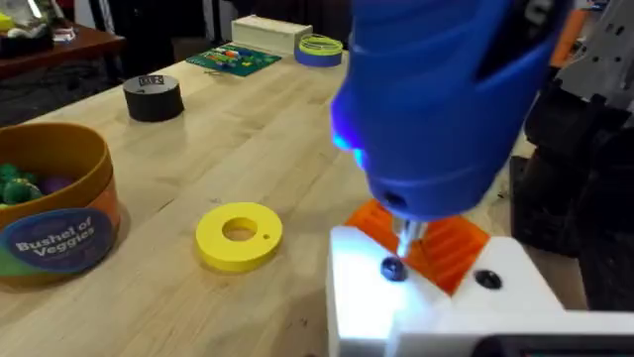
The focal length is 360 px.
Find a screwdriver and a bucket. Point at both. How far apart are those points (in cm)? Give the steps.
Screwdriver: pixel (447, 99), depth ≈ 9.0 cm
Bucket: pixel (59, 214), depth ≈ 28.2 cm
Offset across the image ≈ 23.6 cm
Depth offset = 28.2 − 9.0 = 19.2 cm
Straight-line distance = √(offset across the image² + depth offset²) = √(23.6² + 19.2²) = 30.4 cm
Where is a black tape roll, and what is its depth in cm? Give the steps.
Pixel: (154, 97)
Opposite edges: (127, 103), (180, 92)
Apparent span = √((180 − 127)² + (103 − 92)²) = 54 px
Physical span ≈ 8.2 cm
Distance = focal length × physical span / apparent span = 360 × 8.2 / 54 = 54.7 cm
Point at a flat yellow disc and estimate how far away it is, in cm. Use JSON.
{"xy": [240, 235], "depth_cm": 38.5}
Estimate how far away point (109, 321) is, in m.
0.297
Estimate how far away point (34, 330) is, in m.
0.287
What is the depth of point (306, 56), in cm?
84.7
